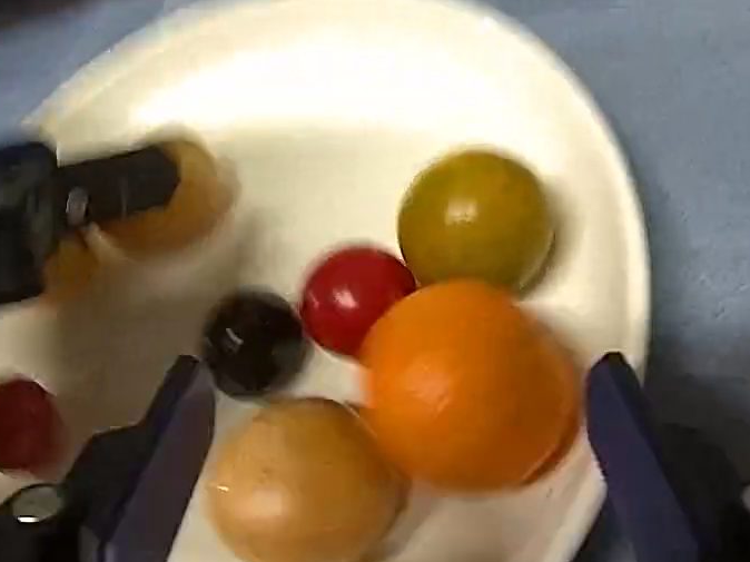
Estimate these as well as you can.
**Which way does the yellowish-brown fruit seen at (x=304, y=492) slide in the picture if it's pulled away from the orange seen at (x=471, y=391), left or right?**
Left

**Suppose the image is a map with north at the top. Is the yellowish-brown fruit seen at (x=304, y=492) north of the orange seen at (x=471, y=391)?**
No

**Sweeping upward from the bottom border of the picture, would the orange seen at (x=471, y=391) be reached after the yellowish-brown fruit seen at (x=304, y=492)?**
Yes

